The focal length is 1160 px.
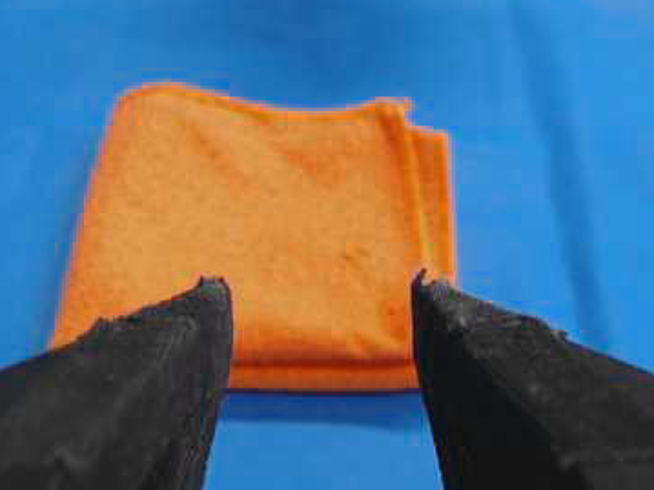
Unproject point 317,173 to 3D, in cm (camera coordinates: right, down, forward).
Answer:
(-0.4, -2.9, 48.0)

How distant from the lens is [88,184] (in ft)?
1.624

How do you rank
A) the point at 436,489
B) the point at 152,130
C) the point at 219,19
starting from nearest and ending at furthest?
the point at 436,489
the point at 152,130
the point at 219,19

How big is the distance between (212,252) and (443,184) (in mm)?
103

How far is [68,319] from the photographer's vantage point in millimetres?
414

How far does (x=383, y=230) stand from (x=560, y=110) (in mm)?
135

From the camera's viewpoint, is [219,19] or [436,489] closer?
[436,489]

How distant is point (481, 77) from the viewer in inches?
22.21

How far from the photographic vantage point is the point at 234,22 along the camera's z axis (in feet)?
1.946

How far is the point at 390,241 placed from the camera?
1.495ft

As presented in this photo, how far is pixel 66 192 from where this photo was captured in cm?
49.1

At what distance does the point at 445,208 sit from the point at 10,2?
10.74 inches

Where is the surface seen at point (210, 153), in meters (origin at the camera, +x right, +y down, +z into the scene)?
(-0.048, -0.038, 0.479)

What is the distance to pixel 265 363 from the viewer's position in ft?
1.346

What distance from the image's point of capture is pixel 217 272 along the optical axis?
1.428 ft

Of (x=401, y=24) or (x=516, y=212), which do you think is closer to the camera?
(x=516, y=212)

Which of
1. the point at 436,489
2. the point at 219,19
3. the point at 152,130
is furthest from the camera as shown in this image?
the point at 219,19

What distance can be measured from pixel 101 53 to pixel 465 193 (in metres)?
0.198

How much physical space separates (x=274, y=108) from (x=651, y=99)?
0.603 feet

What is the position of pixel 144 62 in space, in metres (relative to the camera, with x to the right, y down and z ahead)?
(-0.089, -0.089, 0.565)

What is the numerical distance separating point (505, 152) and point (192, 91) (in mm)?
141

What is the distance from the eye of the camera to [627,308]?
1.481 feet

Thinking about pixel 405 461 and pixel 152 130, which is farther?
pixel 152 130
